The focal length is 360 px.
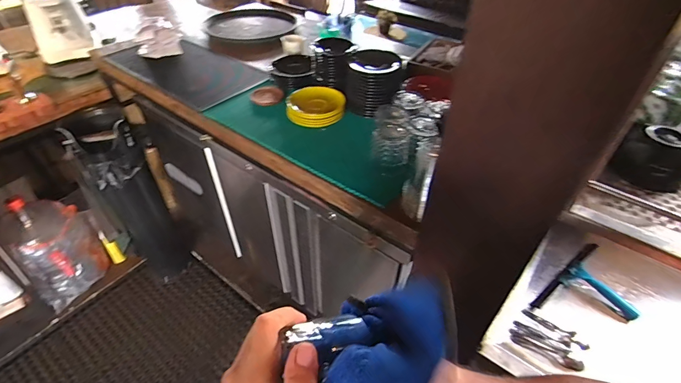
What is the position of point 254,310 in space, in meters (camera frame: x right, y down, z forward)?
(-0.397, 0.550, 1.649)

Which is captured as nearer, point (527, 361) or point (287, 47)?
point (527, 361)

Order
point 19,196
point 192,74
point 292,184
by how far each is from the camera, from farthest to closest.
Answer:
point 19,196 → point 192,74 → point 292,184

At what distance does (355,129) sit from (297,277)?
65.6cm

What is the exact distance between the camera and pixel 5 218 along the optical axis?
1537 mm

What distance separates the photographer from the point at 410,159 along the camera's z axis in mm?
800

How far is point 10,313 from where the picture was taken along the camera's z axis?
1.472 metres

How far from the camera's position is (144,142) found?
1755 millimetres

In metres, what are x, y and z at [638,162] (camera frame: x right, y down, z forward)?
(0.446, -0.043, 0.531)

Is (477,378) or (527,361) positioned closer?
(477,378)

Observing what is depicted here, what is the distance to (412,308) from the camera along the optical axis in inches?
12.12

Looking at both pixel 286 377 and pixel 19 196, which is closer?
pixel 286 377

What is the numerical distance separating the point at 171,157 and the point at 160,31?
48.6cm

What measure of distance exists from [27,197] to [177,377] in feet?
3.371

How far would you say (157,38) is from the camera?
1.268 metres

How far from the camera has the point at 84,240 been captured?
1.636 metres

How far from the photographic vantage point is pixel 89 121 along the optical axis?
4.066ft

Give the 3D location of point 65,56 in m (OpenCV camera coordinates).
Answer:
(-1.139, -0.559, 1.476)

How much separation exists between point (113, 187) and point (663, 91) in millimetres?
1546

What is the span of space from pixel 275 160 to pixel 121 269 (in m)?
1.361

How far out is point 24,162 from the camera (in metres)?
1.704

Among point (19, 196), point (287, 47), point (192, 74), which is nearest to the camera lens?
point (287, 47)

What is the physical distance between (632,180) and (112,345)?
6.088ft
